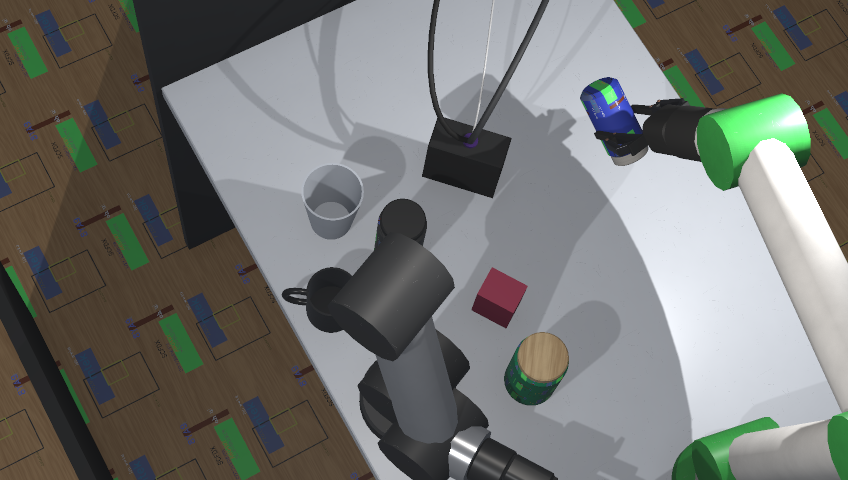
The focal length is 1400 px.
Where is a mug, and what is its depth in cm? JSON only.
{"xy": [320, 297], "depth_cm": 212.1}
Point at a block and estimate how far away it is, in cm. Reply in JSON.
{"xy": [499, 297], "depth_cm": 206.7}
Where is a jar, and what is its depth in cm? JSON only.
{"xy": [611, 114], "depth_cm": 201.0}
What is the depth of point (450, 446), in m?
1.93
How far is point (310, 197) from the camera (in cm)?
212.3
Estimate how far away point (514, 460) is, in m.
1.91
